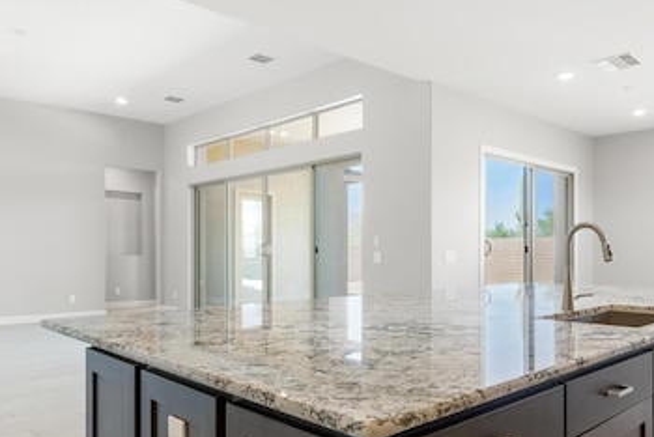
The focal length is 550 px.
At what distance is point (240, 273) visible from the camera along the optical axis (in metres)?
8.16

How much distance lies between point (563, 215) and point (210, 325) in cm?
655

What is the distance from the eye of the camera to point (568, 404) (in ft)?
3.63

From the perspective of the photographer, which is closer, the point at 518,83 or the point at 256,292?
the point at 518,83

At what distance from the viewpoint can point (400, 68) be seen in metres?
5.11

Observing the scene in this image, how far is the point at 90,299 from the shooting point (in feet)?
30.2

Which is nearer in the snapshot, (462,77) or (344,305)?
(344,305)

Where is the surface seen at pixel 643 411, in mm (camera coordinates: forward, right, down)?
(1368, 886, 544)

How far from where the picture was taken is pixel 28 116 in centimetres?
893

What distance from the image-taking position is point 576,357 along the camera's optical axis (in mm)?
1087

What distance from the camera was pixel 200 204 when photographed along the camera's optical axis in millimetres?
9177

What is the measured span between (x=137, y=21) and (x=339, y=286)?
10.7 ft

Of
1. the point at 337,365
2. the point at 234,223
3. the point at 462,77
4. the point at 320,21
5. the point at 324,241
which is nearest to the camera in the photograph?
the point at 337,365

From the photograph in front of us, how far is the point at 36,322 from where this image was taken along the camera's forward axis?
28.3ft

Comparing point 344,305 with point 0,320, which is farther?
point 0,320

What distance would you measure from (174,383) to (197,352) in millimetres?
82

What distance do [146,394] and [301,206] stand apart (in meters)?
5.68

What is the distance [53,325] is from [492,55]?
402cm

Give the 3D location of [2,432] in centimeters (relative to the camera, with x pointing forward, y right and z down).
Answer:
(358, -187, 128)

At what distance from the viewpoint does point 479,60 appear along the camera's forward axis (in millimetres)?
4792

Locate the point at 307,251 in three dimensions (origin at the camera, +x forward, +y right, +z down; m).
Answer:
(6.91, -0.20, 0.42)

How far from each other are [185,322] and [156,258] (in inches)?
332

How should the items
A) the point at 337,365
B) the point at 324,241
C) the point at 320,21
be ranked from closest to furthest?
the point at 337,365 < the point at 320,21 < the point at 324,241
